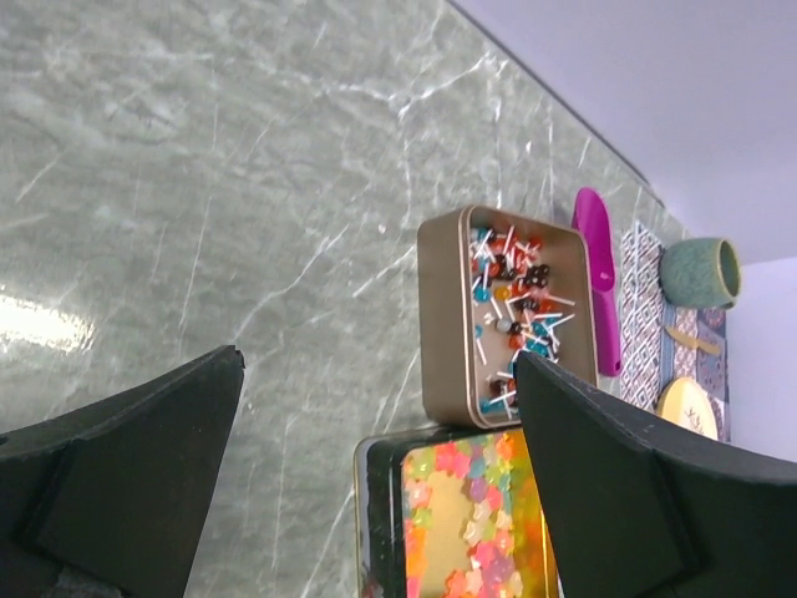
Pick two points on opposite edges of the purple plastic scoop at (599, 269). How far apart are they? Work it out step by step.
Actual span ≈ 22.5 cm
Opposite edges: (584, 188), (618, 373)
Span in pixels = √((618 - 584)² + (373 - 188)²) = 188 px
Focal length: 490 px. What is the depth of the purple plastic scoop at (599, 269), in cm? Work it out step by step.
Depth = focal length · actual span / span in pixels = 490 · 22.5 / 188 = 58.6 cm
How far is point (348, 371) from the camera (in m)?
0.37
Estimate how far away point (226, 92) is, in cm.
33.9
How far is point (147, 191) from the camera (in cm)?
29.9
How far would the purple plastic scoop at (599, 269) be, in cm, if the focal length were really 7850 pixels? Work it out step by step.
Depth = focal length · actual span / span in pixels = 7850 · 22.5 / 188 = 939.5 cm
